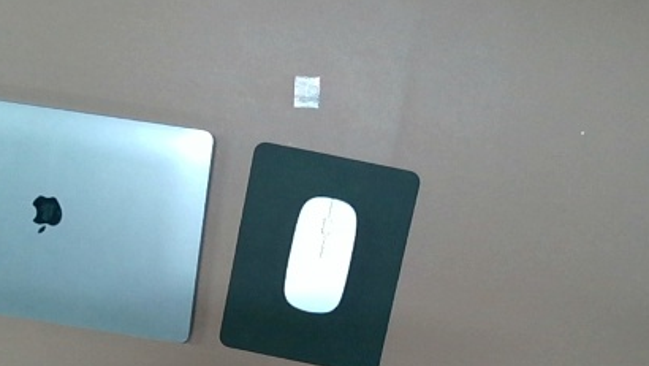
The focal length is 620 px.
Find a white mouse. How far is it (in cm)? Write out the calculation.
Position in the image: (326, 221)
Edge pixels: (309, 310), (331, 198)
Apparent span = sqrt((331 - 309)^2 + (310 - 198)^2) = 114 px
Real span ≈ 11.3 cm
Distance from the camera = focal length * real span / apparent span = 620 * 11.3 / 114 = 61.5 cm
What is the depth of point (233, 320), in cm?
61.8
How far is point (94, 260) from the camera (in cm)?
60.7
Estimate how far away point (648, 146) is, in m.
0.577
